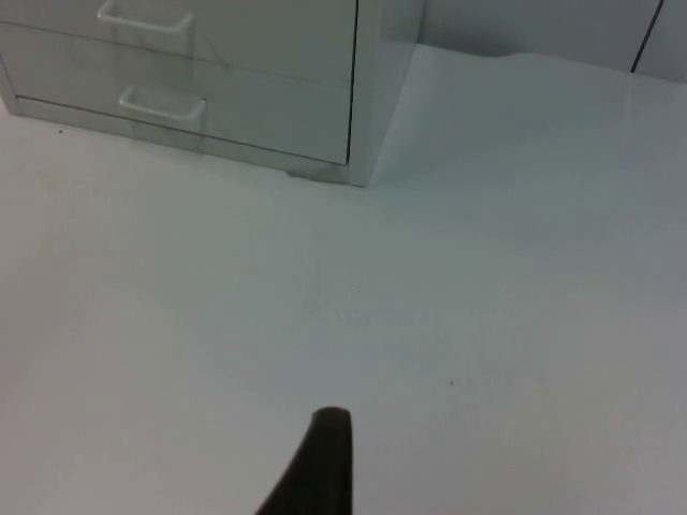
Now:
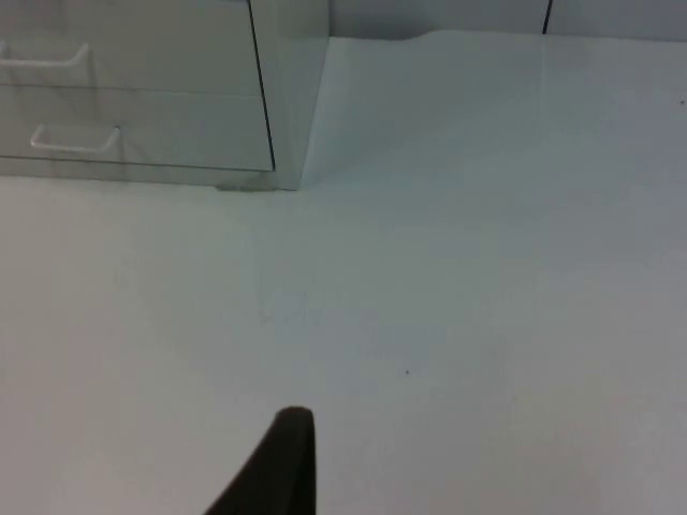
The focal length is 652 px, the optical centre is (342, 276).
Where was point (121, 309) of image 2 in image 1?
[181, 275]
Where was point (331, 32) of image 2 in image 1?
[419, 39]
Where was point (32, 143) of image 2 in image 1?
[120, 102]
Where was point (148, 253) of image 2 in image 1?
[213, 226]
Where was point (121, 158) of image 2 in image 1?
[202, 130]
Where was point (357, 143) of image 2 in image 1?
[431, 151]
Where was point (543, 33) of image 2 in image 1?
[631, 72]
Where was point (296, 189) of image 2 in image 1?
[365, 187]
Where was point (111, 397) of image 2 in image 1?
[160, 358]
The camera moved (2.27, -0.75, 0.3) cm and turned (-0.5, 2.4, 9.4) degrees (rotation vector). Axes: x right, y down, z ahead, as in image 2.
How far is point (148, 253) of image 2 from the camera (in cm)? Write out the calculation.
In image 1: (213, 226)
Lens distortion: small
Without the rotation = (213, 226) rotated by (0.5, -2.4, -9.4) degrees = (177, 244)
Disparity in x = 177 − 148 = 29 px
Pixels from centre = 177 − 342 = -165 px
Depth = (focal length × move right − pixels from centre × move ahead) / disparity = (652 × 2.27 − (-165) × 0.3) / 29 = (1480.04 − (-49.5)) / 29 = 1529.54 / 29 = 52.7 cm
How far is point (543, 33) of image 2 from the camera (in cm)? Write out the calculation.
In image 1: (631, 72)
Lens distortion: small
Without the rotation = (631, 72) rotated by (0.5, -2.4, -9.4) degrees = (563, 27)
Disparity in x = 563 − 543 = 20 px
Pixels from centre = 563 − 342 = 221 px
Depth = (focal length × move right − pixels from centre × move ahead) / disparity = (652 × 2.27 − 221 × 0.3) / 20 = (1480.04 − 66.3) / 20 = 1413.74 / 20 = 70.7 cm
